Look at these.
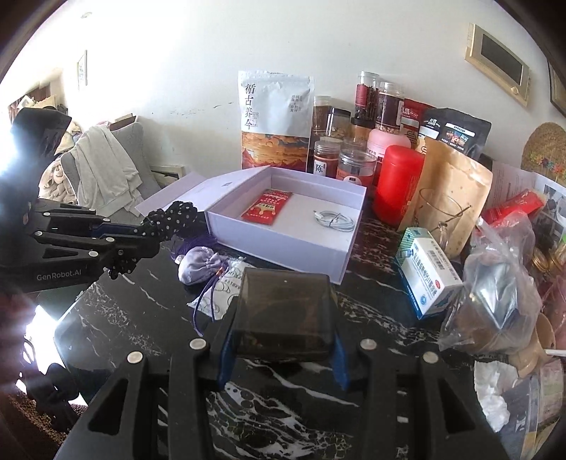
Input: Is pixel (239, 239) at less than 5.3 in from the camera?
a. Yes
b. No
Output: b
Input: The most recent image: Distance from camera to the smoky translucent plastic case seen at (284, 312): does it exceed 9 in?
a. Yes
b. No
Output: b
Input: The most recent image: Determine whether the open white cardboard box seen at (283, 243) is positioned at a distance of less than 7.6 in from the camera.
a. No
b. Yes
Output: a
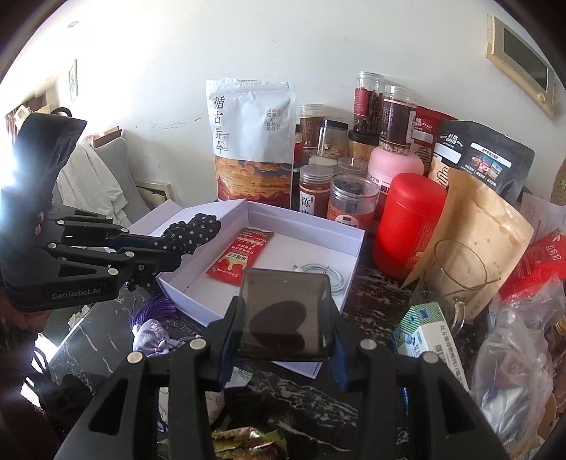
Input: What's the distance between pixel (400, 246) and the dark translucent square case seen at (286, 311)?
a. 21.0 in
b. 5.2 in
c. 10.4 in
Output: c
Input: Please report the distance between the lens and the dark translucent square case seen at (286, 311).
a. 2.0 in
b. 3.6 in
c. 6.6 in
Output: b
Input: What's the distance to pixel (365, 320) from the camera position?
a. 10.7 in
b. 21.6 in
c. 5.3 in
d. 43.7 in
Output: a
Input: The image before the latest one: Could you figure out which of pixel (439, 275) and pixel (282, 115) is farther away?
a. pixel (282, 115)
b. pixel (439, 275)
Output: a
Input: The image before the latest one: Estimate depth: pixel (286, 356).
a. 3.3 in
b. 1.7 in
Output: a
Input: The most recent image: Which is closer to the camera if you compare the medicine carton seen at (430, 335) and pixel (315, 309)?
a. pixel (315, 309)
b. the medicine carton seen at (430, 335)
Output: a
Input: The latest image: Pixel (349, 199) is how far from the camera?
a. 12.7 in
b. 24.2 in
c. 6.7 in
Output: a
